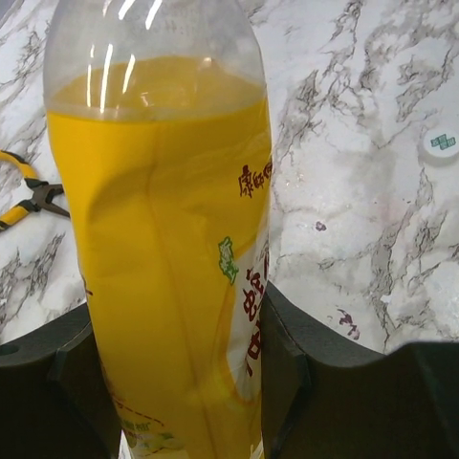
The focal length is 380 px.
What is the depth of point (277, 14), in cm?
42.2
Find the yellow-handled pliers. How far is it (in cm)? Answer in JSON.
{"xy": [45, 191], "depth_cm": 40.6}
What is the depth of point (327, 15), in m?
0.401
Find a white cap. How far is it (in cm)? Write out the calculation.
Location: (442, 142)
Edge pixels: (442, 127), (442, 163)
Span in the image = 163 - 127 = 36 px
True span ~ 3.0 cm
Depth = focal length * true span / span in the image = 380 * 3.0 / 36 = 31.7 cm
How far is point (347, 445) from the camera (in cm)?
5.3
